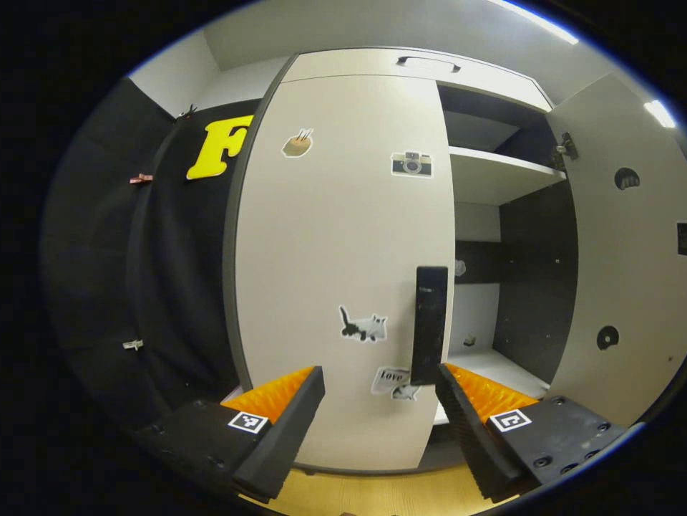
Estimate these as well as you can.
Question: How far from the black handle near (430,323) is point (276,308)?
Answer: 6.6 in

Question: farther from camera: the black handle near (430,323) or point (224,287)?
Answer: point (224,287)

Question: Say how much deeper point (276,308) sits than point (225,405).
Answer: 6.7 in

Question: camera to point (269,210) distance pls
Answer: 9.9 in

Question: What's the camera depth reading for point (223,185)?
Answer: 26.7 in

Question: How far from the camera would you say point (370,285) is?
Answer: 9.4 in

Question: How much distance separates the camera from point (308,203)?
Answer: 9.7 in

